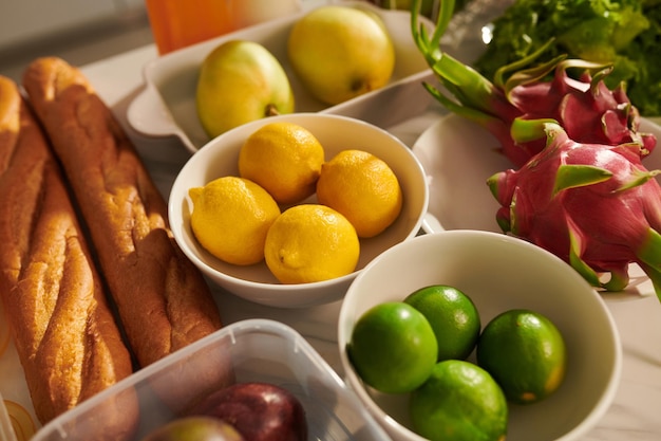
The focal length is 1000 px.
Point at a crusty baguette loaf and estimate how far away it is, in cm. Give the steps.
Position in the image: (123, 216)
Edges: (46, 59), (184, 345)
Size in the image = √((184 - 46)² + (345 - 59)²) = 318 px
Real size ≈ 22.4 cm
Depth = focal length × real size / size in the image = 1000 × 22.4 / 318 = 70.4 cm
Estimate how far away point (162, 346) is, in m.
0.632
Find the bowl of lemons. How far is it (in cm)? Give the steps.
Position in the image: (295, 206)
Edges: (172, 230), (423, 181)
Size in the image = √((423 - 172)² + (230 - 181)²) = 256 px
Real size ≈ 17.7 cm
Depth = focal length × real size / size in the image = 1000 × 17.7 / 256 = 69.1 cm
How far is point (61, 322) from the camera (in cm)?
64.1
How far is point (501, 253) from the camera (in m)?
0.642
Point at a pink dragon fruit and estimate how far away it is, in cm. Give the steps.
Position in the image: (583, 204)
Edges: (513, 136), (659, 257)
Size in the image = √((659 - 513)² + (257 - 136)²) = 190 px
Real size ≈ 12.2 cm
Depth = focal length × real size / size in the image = 1000 × 12.2 / 190 = 64.2 cm
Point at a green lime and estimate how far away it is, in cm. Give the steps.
Position in the image: (523, 354)
Edges: (497, 315), (549, 393)
Size in the image = √((549 - 497)² + (393 - 315)²) = 94 px
Real size ≈ 5.6 cm
Depth = focal length × real size / size in the image = 1000 × 5.6 / 94 = 59.6 cm
